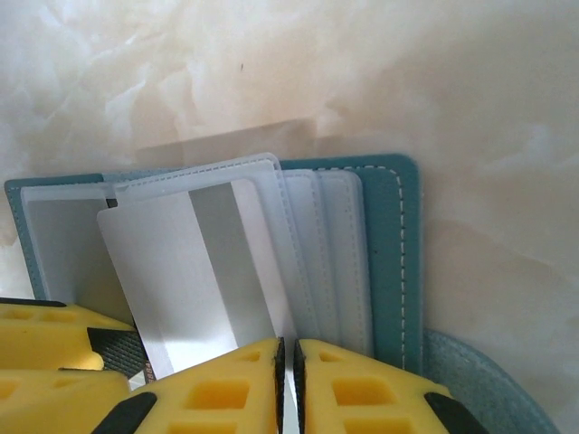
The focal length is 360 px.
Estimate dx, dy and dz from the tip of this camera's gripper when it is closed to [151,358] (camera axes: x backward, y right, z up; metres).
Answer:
(-0.023, -0.046, -0.010)

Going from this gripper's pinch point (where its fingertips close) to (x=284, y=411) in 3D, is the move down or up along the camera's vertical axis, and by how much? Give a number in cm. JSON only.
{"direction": "down", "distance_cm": 1.8}

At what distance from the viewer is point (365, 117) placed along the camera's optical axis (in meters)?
0.078

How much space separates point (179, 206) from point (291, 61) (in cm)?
4.6

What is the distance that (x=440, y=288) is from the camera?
0.079 metres

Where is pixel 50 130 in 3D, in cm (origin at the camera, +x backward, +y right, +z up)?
(-13.0, -8.9, 3.3)

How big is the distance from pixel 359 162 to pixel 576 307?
0.051m

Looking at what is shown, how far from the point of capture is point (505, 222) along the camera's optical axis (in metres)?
0.070

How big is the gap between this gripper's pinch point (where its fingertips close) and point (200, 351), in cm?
2.9

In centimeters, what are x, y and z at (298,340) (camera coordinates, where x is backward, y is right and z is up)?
(-8.5, 0.2, -2.9)

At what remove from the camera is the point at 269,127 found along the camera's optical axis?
0.291 feet

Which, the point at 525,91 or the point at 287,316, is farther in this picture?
the point at 287,316

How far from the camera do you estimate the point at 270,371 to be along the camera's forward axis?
7.2 centimetres

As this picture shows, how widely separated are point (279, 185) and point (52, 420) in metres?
0.070

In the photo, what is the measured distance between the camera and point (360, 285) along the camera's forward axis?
83 mm

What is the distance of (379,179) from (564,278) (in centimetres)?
4.0

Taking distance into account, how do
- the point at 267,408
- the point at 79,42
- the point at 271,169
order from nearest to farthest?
the point at 267,408 < the point at 271,169 < the point at 79,42

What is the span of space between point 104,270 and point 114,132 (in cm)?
4.7

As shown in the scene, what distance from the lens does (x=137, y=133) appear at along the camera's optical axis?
0.110 metres

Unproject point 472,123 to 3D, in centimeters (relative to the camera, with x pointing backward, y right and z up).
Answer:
(-6.9, 3.6, 1.9)

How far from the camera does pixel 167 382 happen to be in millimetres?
67

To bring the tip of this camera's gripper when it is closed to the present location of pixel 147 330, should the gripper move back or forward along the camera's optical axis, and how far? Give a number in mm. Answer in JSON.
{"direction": "forward", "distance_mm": 20}

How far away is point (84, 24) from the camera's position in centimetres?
10.9

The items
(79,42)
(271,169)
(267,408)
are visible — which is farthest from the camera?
(79,42)

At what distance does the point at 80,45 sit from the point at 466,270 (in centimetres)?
12.9

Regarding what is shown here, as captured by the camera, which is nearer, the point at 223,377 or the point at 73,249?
the point at 223,377

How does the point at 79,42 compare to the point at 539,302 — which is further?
the point at 79,42
